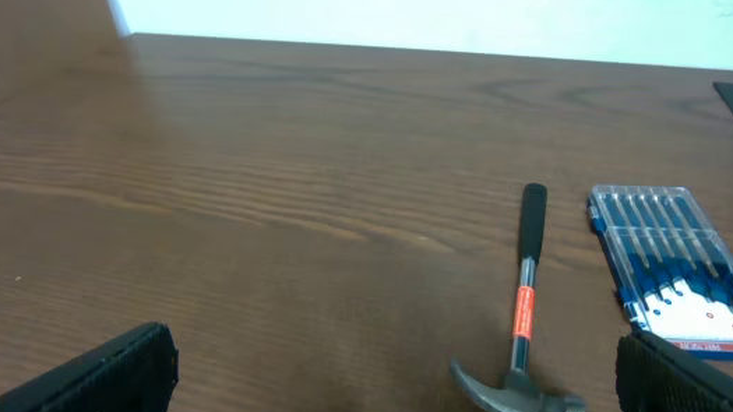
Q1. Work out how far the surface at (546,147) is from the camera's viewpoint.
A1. Seen from the camera, the surface at (546,147) lies at a depth of 15.4 inches.

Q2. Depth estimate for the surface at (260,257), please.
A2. The camera is separated from the surface at (260,257) by 12.4 inches.

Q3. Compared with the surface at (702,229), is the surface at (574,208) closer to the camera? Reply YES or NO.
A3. NO

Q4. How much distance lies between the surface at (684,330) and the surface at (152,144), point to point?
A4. Straight-line distance, the surface at (684,330) to the surface at (152,144): 17.6 inches.

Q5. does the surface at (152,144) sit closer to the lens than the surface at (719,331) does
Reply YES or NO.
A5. NO

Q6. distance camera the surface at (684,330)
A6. From the lens, the surface at (684,330) is about 9.4 inches away.

